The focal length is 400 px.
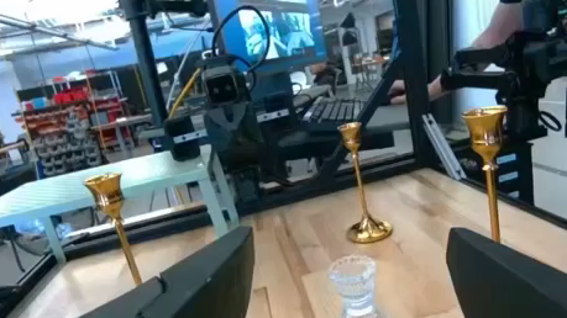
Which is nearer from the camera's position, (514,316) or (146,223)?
(514,316)

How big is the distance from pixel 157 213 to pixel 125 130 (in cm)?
319.1

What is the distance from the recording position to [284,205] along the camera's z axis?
72.9 cm

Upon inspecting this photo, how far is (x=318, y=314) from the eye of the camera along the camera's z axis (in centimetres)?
40.2

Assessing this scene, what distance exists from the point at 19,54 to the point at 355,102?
3.844m

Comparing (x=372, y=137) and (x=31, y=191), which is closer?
(x=31, y=191)

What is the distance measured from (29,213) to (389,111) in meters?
0.748

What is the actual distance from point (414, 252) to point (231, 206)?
1.084 feet

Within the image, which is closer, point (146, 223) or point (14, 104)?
point (146, 223)

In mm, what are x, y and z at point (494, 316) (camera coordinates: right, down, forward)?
(44, 33, 79)

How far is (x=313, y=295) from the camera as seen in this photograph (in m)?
0.438

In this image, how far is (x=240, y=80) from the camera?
1.819 feet

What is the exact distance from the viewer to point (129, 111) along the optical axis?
382.6cm

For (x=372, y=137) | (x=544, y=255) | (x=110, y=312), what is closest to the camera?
(x=110, y=312)

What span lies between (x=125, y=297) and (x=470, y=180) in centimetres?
67.6

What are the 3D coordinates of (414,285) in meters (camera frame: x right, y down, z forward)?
(0.140, 0.135, 0.411)

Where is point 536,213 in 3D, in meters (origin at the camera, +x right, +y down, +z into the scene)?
(0.330, 0.071, 0.492)

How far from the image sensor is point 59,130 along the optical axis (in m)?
3.591

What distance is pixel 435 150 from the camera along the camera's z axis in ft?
2.448

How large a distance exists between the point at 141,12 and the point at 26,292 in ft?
2.010

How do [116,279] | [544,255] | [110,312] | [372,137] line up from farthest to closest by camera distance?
1. [372,137]
2. [116,279]
3. [544,255]
4. [110,312]

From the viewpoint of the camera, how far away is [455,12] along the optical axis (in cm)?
334.7

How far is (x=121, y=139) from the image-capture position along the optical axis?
3.667m
